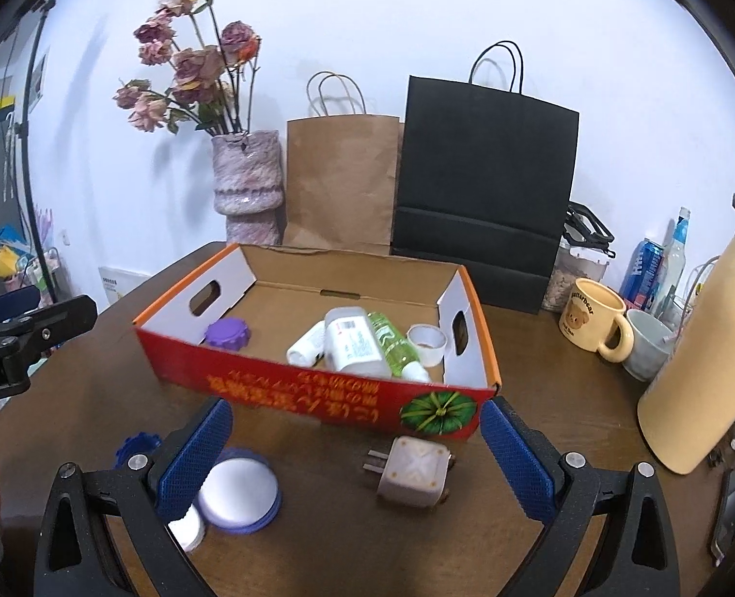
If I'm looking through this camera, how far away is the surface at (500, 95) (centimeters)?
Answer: About 30.5 centimeters from the camera.
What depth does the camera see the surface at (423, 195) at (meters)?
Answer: It's about 0.398 meters away.
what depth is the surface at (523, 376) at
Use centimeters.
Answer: It's roughly 30.1 centimeters from the lens.
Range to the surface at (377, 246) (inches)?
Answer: Its depth is about 19.1 inches.
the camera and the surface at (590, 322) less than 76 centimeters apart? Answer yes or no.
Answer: yes
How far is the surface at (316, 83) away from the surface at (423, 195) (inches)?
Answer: It comes to 11.9 inches.
